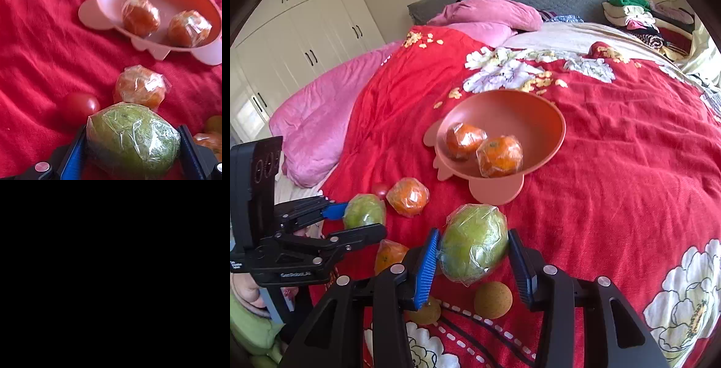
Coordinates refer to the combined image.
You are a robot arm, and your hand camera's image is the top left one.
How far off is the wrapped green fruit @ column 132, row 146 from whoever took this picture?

90mm.

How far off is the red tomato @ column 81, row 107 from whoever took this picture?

133mm.

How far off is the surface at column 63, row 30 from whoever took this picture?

176mm.

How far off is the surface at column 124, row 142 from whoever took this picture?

91mm.

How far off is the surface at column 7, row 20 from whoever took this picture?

183mm.

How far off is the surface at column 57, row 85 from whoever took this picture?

153mm.

